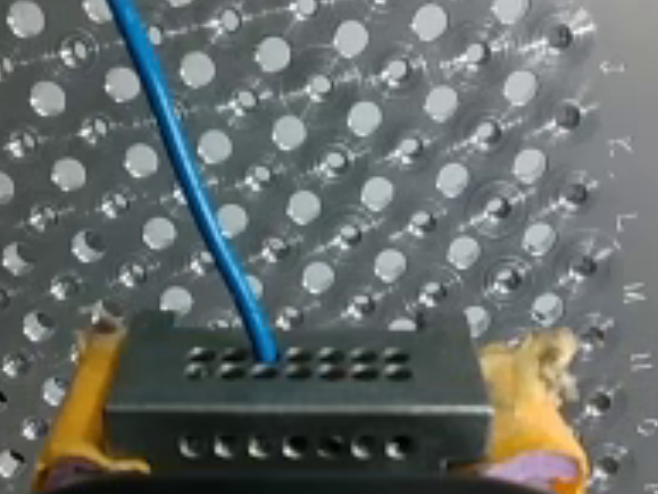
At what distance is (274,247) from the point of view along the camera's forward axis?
28.0 cm

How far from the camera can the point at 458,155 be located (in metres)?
0.271

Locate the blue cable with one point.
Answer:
(172, 131)

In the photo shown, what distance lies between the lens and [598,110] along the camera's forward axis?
0.877 feet

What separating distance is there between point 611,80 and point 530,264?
5.2cm

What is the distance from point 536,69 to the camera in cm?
26.5

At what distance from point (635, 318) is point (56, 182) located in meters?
0.162

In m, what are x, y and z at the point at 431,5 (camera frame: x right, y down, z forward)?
(0.025, -0.060, 0.260)

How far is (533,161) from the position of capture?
0.271m

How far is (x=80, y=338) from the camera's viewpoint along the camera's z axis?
286 millimetres

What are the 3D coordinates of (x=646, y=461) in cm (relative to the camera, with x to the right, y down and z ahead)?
(9.1, 6.2, 29.3)

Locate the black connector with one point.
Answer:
(291,386)

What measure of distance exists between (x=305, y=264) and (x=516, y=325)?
6.1cm

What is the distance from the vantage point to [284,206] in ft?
0.902

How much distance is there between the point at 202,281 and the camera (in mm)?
281

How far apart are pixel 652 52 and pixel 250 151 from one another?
10.5 centimetres
